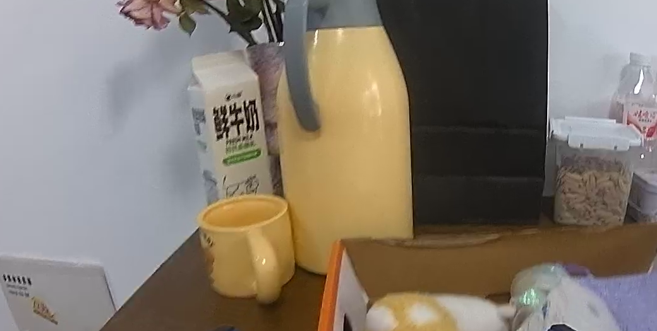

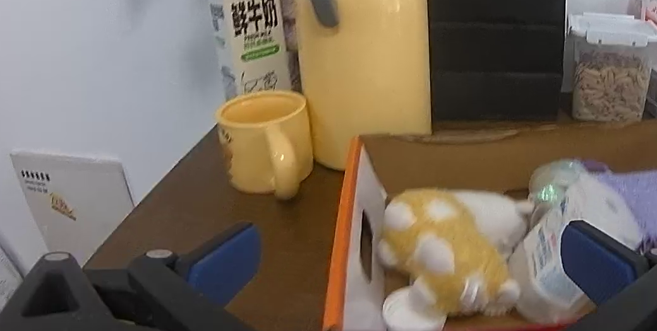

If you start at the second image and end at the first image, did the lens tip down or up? Up.
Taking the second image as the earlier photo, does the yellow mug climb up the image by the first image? No.
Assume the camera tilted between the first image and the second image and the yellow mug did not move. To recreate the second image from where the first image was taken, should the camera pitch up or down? Down.
